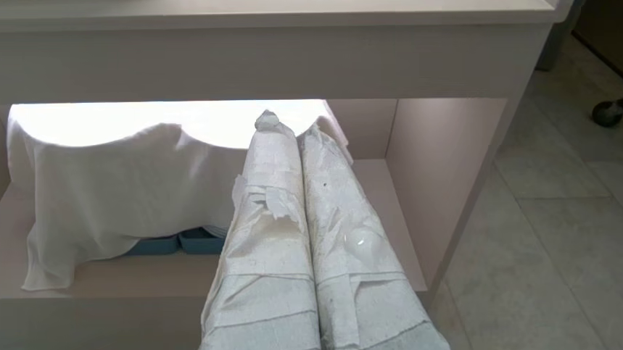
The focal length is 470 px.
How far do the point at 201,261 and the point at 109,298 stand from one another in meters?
0.169

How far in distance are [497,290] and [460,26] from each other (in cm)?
101.9

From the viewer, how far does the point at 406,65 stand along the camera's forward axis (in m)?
0.529

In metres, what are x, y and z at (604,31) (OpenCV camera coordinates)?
(1.347, -0.666, 2.336)

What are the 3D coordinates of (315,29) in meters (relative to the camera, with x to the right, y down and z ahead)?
(0.003, -0.149, 0.484)

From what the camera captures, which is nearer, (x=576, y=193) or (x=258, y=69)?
(x=258, y=69)

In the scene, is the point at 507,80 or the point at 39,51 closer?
the point at 39,51

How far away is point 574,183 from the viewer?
1.673 meters

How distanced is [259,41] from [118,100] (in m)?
0.173

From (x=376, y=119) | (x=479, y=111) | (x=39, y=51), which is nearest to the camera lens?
(x=39, y=51)

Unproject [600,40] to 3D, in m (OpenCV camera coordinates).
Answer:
(1.350, -0.633, 2.374)

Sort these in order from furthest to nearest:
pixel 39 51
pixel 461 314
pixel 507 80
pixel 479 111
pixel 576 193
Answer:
pixel 576 193, pixel 461 314, pixel 479 111, pixel 507 80, pixel 39 51

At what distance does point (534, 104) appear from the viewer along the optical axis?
6.459ft

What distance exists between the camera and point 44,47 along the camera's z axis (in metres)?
0.454

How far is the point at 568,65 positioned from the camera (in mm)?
2205

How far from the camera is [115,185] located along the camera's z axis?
728 millimetres

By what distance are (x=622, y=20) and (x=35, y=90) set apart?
246.8cm

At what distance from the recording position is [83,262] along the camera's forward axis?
81.0cm

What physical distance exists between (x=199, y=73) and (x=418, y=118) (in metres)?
0.495

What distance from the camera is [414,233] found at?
903mm

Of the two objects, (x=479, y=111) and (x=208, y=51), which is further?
(x=479, y=111)

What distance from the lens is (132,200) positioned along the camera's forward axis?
74.7 cm

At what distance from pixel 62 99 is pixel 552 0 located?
0.527 metres
